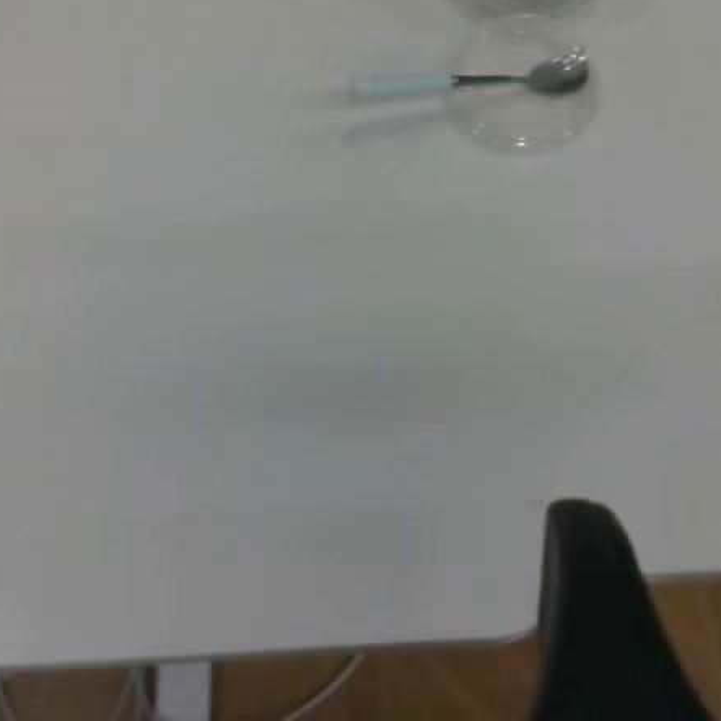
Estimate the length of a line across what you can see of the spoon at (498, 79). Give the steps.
Physical size ~ 13.4 cm
Endpoints: (358, 98), (589, 68)
Apparent size = sqrt((589 - 358)**2 + (98 - 68)**2) = 233 px
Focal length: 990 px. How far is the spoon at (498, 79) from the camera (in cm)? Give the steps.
Distance from the camera = focal length * physical size / apparent size = 990 * 13.4 / 233 = 56.9 cm
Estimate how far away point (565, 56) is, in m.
0.582
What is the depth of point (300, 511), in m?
0.470
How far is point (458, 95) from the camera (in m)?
0.572
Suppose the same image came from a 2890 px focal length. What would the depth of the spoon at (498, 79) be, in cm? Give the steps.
Distance from the camera = focal length * physical size / apparent size = 2890 * 13.4 / 233 = 166.2 cm
